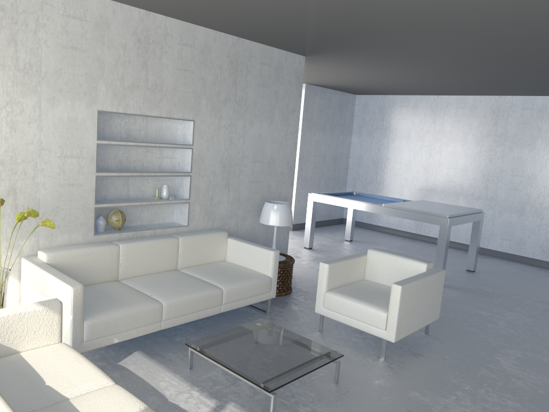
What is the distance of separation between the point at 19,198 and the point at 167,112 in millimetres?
1392

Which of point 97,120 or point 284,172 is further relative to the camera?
point 284,172

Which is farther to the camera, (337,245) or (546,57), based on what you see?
(337,245)

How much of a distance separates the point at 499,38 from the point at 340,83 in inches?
151

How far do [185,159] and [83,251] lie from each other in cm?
135

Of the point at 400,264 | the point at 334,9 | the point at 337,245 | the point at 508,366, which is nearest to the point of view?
the point at 334,9

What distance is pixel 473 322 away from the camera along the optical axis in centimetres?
454

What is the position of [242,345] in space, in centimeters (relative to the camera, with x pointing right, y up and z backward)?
(-22, -93, -318)

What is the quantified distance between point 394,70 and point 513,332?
3.22 meters

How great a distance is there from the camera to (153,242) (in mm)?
3937

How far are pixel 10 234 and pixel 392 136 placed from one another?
6752 millimetres

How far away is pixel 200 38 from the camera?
13.9ft

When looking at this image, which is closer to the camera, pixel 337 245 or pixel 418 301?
pixel 418 301

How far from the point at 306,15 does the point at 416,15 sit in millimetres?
800

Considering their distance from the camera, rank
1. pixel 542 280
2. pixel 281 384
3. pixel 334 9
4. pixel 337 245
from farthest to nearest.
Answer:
pixel 337 245
pixel 542 280
pixel 334 9
pixel 281 384

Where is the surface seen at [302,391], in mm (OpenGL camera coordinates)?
(176, -1182, -3035)

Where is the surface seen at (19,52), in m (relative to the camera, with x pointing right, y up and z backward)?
(-1.71, 1.03, -3.19)

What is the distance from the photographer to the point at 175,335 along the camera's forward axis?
3692 millimetres

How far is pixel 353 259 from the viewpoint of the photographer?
416 cm

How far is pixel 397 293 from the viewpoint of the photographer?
347 centimetres

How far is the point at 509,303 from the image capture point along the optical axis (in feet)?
17.1

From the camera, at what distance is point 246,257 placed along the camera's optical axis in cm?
440

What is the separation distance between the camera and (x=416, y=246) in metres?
7.83
